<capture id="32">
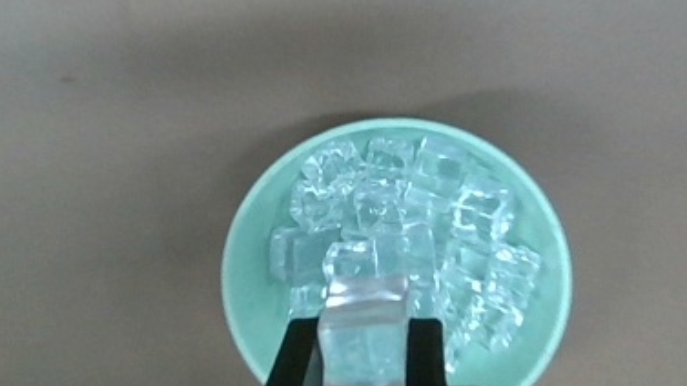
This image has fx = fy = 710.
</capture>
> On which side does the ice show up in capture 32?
right
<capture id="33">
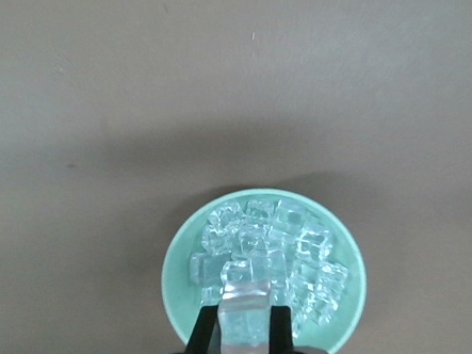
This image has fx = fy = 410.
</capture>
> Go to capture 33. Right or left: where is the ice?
right
